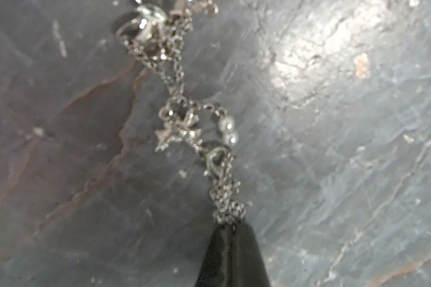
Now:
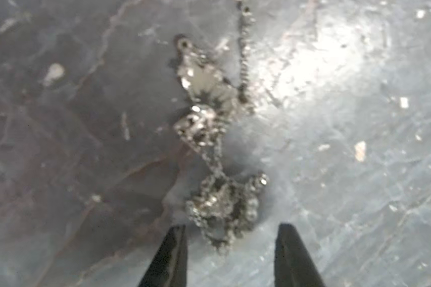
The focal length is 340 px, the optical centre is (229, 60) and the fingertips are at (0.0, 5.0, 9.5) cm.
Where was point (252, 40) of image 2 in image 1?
out of view
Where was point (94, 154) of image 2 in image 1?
[27, 75]
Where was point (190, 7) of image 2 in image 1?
out of view
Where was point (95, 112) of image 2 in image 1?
[19, 21]
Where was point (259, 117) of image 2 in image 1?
[225, 22]
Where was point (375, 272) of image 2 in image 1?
[392, 219]
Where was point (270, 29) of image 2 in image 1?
out of view
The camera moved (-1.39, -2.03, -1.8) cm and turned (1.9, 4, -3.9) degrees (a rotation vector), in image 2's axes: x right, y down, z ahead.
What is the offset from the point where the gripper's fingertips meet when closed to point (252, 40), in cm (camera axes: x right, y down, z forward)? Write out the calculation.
In image 1: out of view, so can't triangulate
Estimated depth ≈ 8.7 cm
Right of the camera = (x - centre x) · depth / focal length = (252 - 229) · 8.7 / 340 = 0.6 cm
Down from the camera = (y - centre y) · depth / focal length = (40 - 60) · 8.7 / 340 = -0.5 cm
From the fingertips = (right, down, depth) - fingertips = (0.6, -0.5, 8.7) - (0.0, 5.0, 9.5) = (0.6, -5.5, -0.8) cm
Is that point where the fingertips would close? no
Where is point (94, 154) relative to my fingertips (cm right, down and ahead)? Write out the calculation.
In image 1: (27, 75)
Lens distortion: small
With the camera's turn undone = (27, 75) rotated by (-1.9, -4, 3.9) degrees = (-8, 72)
Parallax in x = -8 - 94 = -102 px
Pixels from centre = -8 - 229 = -237 px
Depth = (focal length · move right - pixels from centre · move ahead) / parallax = (340 · (-1.39) - (-237) · (-1.8)) / (-102) = (-472.6 - 426.6) / (-102) = -899.2 / (-102) = 8.8 cm
Right of the camera = (x - centre x) · depth / focal length = (94 - 229) · 8.8 / 340 = -3.5 cm
Down from the camera = (y - centre y) · depth / focal length = (154 - 60) · 8.8 / 340 = 2.4 cm
From the fingertips = (right, down, depth) - fingertips = (-3.5, 2.4, 8.8) - (0.0, 5.0, 9.5) = (-3.5, -2.6, -0.7) cm
Is that point where the fingertips would close? no
